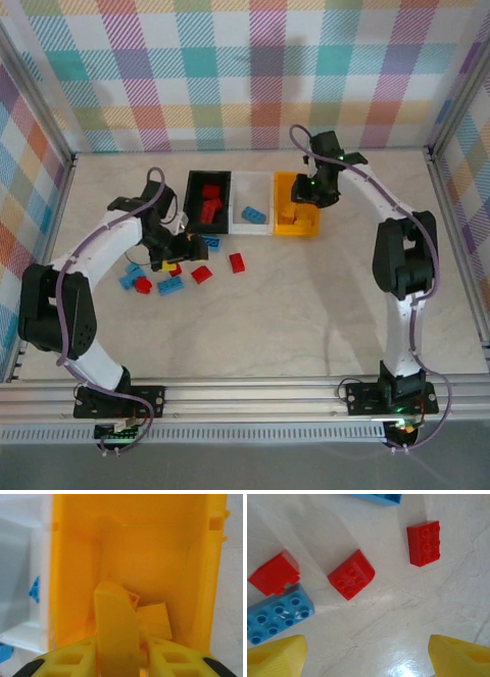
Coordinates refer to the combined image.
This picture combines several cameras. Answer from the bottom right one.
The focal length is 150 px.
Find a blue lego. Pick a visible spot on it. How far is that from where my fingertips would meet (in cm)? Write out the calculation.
Where the fingertips would meet: pixel (367, 642), depth ≈ 9.3 cm
Blue lego: pixel (277, 617), depth ≈ 14.0 cm
Forward = object depth − fingertip depth = 14.0 − 9.3 = 4.7 cm
Right of the fingertips ≈ -8.5 cm
Down from the fingertips ≈ -0.5 cm
Straight-line distance = √(forward² + right² + down²) = √(4.7² + (-8.5)² + (-0.5)²) = 9.7 cm
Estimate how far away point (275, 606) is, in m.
0.134
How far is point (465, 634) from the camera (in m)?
0.327
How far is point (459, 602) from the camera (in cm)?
27.4
